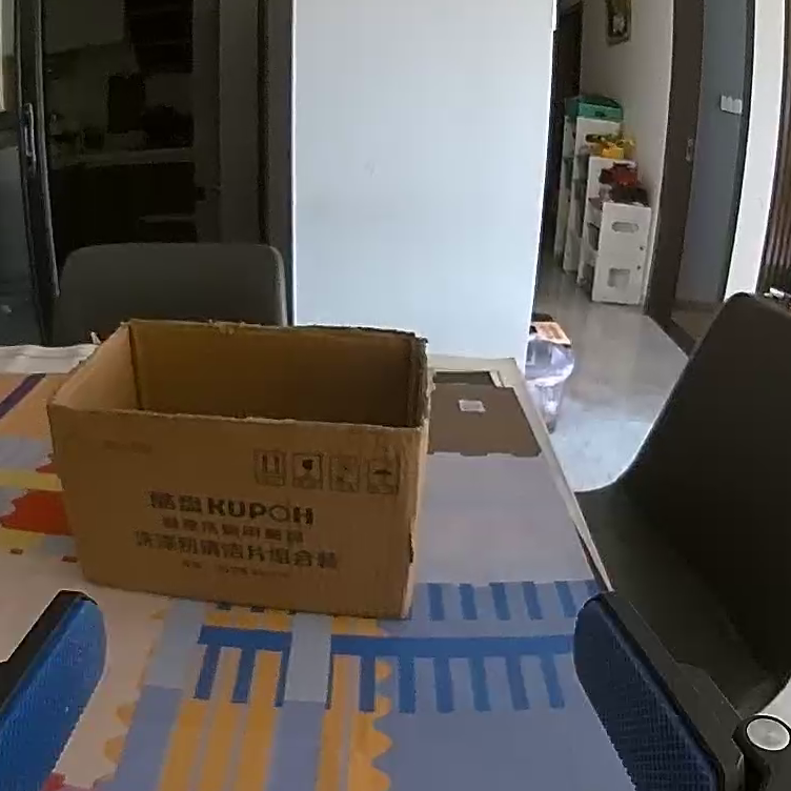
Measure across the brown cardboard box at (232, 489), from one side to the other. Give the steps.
Actual span ≈ 20.3 cm
Edge pixels: (224, 601), (244, 325)
Span in the image = √((244 - 224)² + (601 - 325)²) = 277 px
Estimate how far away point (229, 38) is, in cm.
145.8
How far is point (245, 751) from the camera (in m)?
0.323
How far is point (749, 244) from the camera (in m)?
2.178
